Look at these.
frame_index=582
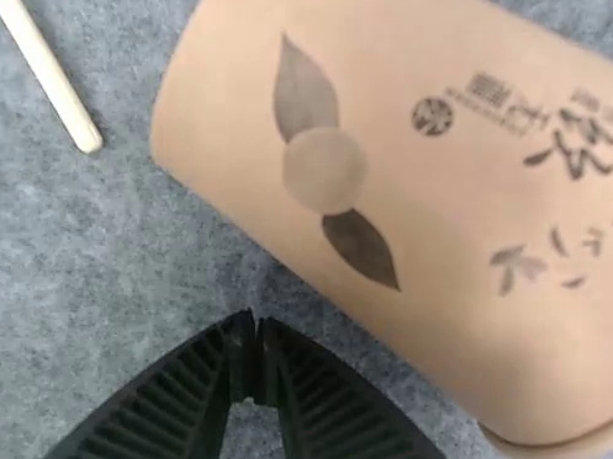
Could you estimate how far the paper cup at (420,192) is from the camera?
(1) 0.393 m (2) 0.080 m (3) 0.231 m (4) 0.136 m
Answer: 2
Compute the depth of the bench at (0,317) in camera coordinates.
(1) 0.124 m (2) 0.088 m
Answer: 1
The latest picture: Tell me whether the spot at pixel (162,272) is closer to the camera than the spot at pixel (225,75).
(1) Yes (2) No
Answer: 2
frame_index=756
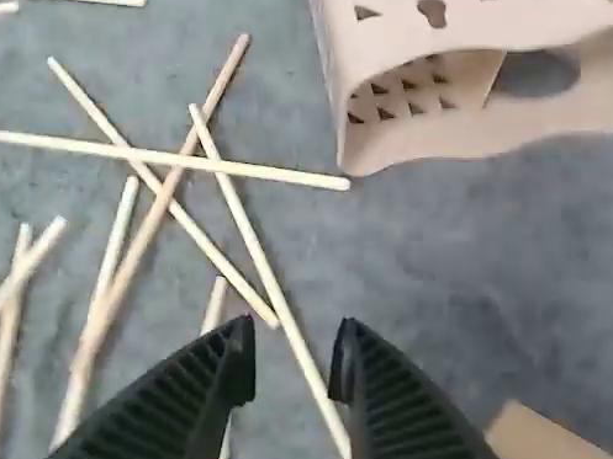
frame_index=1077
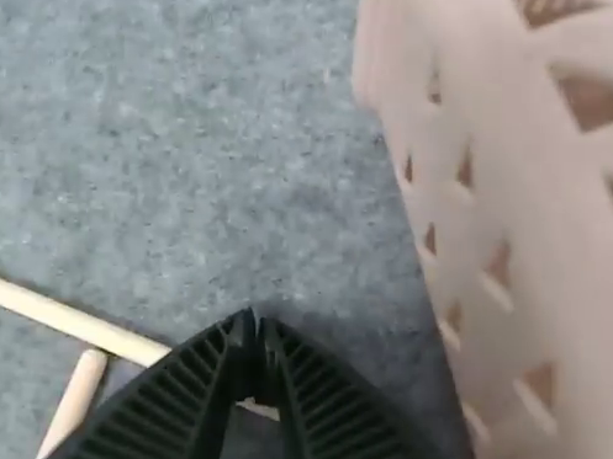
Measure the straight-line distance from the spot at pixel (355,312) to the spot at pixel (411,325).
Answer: 0.013 m.
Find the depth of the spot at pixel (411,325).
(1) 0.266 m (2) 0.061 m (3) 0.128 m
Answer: 3
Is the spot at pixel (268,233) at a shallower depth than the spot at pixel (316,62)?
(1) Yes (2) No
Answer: 1
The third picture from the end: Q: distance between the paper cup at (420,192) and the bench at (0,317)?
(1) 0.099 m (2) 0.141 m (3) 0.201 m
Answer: 1
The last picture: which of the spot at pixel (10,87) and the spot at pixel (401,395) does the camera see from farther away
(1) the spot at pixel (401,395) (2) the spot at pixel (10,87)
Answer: 2
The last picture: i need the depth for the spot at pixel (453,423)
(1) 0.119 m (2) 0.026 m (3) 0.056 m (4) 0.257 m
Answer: 1
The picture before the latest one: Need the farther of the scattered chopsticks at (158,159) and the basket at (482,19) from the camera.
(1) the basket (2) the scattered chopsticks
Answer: 2
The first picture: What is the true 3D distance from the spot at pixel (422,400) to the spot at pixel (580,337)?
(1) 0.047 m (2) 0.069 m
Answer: 2
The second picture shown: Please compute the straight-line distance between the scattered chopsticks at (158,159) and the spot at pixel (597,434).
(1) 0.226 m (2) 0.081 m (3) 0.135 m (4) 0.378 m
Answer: 1
